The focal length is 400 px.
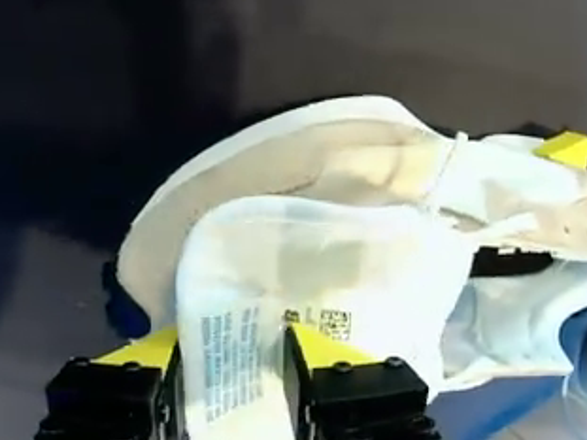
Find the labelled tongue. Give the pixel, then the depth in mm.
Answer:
[261,276], 112 mm

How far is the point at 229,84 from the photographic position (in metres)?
0.153

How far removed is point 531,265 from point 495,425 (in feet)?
1.249

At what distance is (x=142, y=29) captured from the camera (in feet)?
0.430

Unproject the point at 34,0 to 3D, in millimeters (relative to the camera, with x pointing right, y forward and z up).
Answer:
(-95, 109, 80)

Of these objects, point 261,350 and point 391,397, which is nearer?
point 391,397

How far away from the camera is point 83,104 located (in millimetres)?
134

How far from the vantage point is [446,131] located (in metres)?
0.209

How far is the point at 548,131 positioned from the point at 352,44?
18.9 centimetres

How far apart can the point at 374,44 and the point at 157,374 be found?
16.2 cm

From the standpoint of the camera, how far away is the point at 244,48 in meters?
0.150

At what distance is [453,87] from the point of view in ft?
0.656

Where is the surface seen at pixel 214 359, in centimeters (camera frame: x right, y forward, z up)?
(-2.1, 10.8, -4.0)

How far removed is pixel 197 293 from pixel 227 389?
3.2cm

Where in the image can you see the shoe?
(395, 201)

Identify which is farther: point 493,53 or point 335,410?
point 493,53

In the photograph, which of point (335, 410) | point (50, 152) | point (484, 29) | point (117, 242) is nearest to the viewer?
point (335, 410)

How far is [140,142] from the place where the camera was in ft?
0.487

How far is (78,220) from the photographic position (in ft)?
0.493
